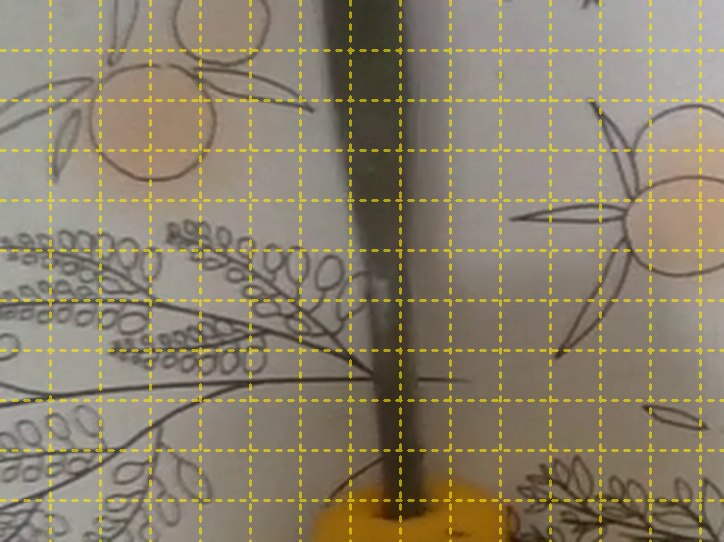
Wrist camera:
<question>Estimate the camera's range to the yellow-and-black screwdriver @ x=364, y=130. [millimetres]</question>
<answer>83 millimetres, roughly.</answer>
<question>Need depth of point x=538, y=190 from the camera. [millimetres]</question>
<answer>83 millimetres from the camera.</answer>
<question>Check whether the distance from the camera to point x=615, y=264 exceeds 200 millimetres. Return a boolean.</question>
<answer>False</answer>
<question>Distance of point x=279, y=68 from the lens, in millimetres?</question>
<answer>About 83 millimetres from the camera.</answer>
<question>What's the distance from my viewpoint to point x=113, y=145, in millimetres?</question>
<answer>I'd estimate 87 millimetres.</answer>
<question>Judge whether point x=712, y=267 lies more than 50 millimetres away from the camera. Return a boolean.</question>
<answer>True</answer>
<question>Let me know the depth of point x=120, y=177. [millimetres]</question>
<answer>88 millimetres or so.</answer>
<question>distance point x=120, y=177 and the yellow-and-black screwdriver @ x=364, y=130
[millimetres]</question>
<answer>Straight line: 23 millimetres.</answer>
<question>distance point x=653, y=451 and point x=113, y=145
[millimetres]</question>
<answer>~56 millimetres</answer>
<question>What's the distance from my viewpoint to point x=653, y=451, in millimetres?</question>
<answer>88 millimetres, roughly.</answer>
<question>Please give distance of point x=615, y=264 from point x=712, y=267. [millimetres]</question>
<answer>The distance is about 8 millimetres.</answer>
